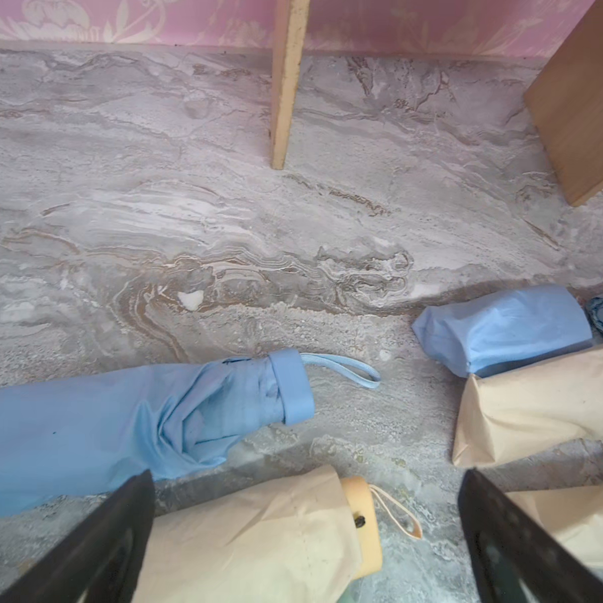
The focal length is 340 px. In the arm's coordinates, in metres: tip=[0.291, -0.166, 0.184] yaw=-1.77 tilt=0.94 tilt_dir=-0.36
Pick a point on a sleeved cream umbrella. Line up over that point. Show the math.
Sleeved cream umbrella: at (256, 538)
Spot straight below the gripper: (258, 480)
Error right in the image ≈ -0.003 m
Error up in the image ≈ -0.027 m
Image right, in the arm's axes = (cos(yaw), sin(yaw)) = (cos(-1.77), sin(-1.77)) = (-0.198, -0.980)
Image up, in the arm's axes = (-sin(yaw), cos(yaw)) = (0.980, -0.198)
Move = error right × image right + error up × image up = -0.003 × (-0.198, -0.980) + (-0.027) × (0.980, -0.198) = (-0.026, 0.008) m
Goal = tip + move = (0.291, -0.166) + (-0.026, 0.008) = (0.265, -0.158) m
Distance to move = √((-0.026)² + 0.008²) = 0.027 m
Lined up already (within 0.02 m)? 0.027 ≥ 0.02, so no
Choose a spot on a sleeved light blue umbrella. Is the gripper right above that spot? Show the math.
Sleeved light blue umbrella: at (119, 428)
Spot straight below the gripper: (258, 480)
Error right in the image ≈ -0.087 m
Error up in the image ≈ 0.027 m
Image right, in the arm's axes = (cos(yaw), sin(yaw)) = (cos(-1.77), sin(-1.77)) = (-0.198, -0.980)
Image up, in the arm's axes = (-sin(yaw), cos(yaw)) = (0.980, -0.198)
Move = error right × image right + error up × image up = -0.087 × (-0.198, -0.980) + 0.027 × (0.980, -0.198) = (0.044, 0.080) m
Goal = tip + move = (0.291, -0.166) + (0.044, 0.080) = (0.335, -0.086) m
Distance to move = √(0.044² + 0.080²) = 0.091 m
Lined up (within 0.02 m)? 0.091 ≥ 0.02, so no
